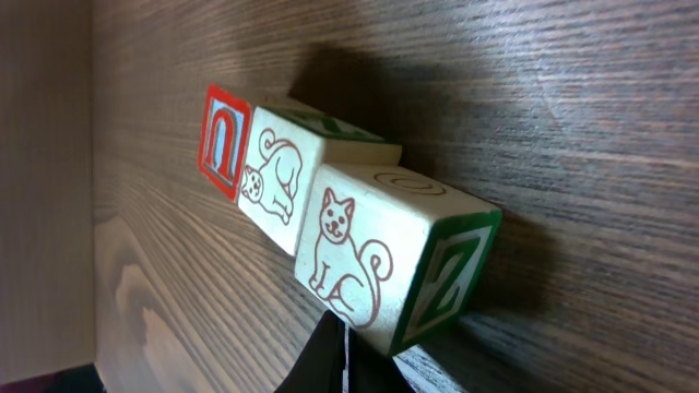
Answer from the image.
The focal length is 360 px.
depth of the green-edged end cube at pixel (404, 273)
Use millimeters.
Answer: 65 millimetres
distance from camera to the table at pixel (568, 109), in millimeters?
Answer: 69 millimetres
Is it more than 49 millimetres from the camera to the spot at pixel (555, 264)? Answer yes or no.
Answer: Yes
